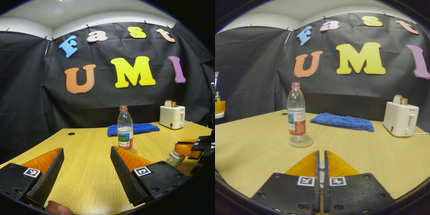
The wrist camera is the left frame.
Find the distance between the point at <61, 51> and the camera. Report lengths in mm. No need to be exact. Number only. 756
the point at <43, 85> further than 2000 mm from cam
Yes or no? No
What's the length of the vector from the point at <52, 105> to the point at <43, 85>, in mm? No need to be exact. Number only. 237
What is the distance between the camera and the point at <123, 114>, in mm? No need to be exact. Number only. 339
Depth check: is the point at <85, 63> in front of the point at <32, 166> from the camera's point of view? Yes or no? No
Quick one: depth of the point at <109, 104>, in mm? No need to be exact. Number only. 686
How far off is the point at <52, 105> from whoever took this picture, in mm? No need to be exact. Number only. 749
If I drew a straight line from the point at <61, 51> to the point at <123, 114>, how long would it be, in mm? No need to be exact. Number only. 973
